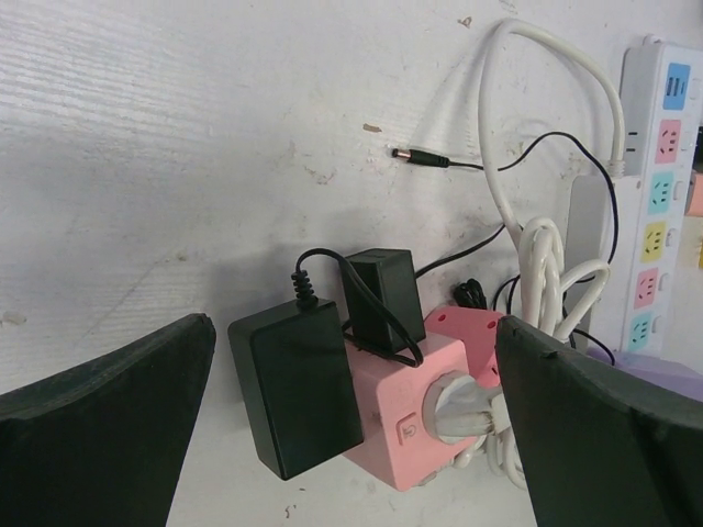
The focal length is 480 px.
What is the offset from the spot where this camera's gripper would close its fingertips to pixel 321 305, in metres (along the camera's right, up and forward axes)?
(-0.014, -0.001, 0.069)

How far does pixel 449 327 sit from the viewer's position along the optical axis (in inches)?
11.60

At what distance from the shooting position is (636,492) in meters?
0.07

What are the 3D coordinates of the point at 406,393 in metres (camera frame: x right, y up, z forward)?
(0.026, -0.060, 0.219)

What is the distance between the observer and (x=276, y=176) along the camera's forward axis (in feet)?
0.81

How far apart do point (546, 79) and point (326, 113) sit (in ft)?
0.58

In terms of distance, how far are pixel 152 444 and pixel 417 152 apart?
0.727 feet

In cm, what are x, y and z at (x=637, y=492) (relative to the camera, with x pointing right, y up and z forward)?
(4.3, -3.4, 6.8)

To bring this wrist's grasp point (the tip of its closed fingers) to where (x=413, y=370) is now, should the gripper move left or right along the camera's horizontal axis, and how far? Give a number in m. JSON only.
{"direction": "right", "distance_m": 0.029}

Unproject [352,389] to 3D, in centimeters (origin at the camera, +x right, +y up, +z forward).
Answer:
(0.0, -6.0, 22.6)

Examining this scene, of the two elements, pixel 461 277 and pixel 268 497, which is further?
pixel 461 277

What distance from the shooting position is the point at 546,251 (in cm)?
25.4

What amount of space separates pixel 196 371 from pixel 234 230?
4.56 inches

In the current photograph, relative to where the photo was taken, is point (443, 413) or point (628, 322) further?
point (628, 322)

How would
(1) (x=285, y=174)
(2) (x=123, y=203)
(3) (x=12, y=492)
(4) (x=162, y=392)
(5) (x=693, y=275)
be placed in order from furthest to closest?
(5) (x=693, y=275) → (1) (x=285, y=174) → (2) (x=123, y=203) → (4) (x=162, y=392) → (3) (x=12, y=492)

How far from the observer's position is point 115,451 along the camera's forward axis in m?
0.10

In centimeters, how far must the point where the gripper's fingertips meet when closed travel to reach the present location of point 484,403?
10.1

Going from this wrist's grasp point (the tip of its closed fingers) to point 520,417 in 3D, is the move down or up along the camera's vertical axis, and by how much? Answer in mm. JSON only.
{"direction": "down", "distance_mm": 22}

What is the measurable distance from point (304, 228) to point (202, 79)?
0.09m

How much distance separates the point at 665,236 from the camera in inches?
16.01

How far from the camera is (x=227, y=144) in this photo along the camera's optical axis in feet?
0.76

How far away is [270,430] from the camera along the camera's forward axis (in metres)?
0.21

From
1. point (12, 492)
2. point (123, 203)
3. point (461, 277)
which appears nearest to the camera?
point (12, 492)

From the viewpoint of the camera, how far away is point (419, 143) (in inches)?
11.34

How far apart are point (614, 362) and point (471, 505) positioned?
0.561 feet

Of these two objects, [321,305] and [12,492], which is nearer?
[12,492]

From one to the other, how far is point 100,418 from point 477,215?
279 mm
